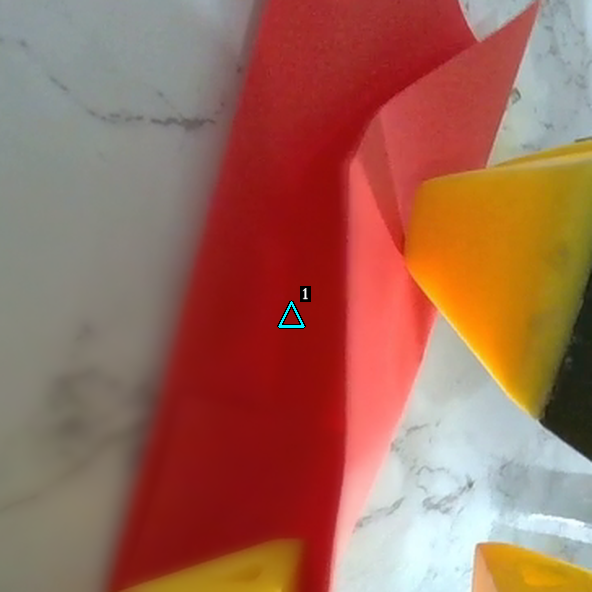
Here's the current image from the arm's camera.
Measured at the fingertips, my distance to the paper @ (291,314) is 4.3 cm.
